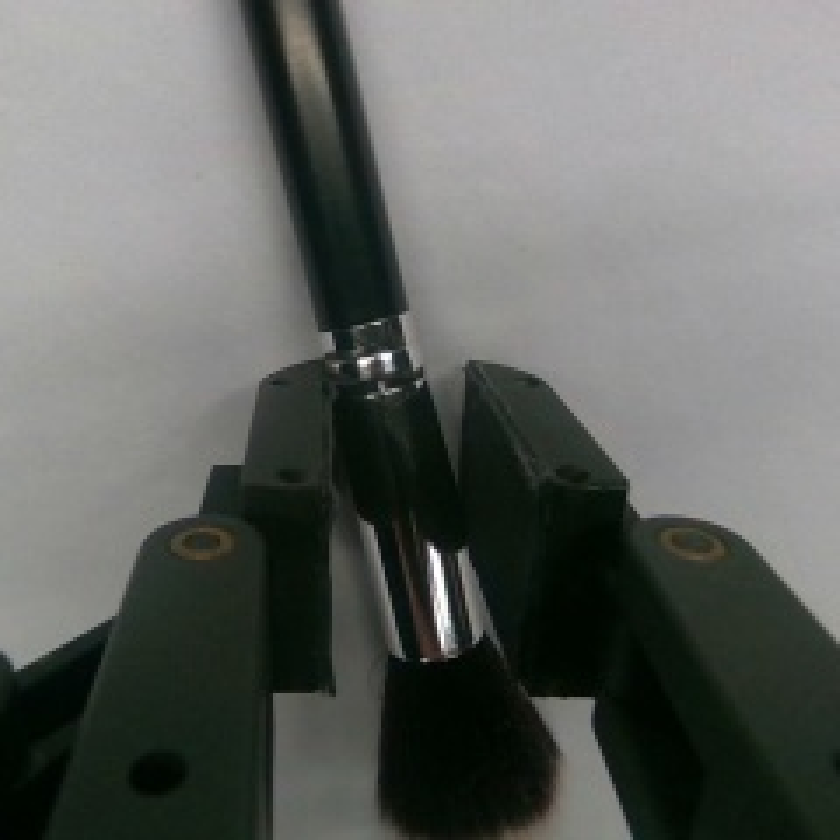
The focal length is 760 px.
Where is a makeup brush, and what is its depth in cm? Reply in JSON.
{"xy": [467, 754], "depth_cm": 9.0}
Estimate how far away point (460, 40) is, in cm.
9.7
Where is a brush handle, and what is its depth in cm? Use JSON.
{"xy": [334, 162], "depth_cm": 8.8}
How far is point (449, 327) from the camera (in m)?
0.105
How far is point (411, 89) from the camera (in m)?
0.098
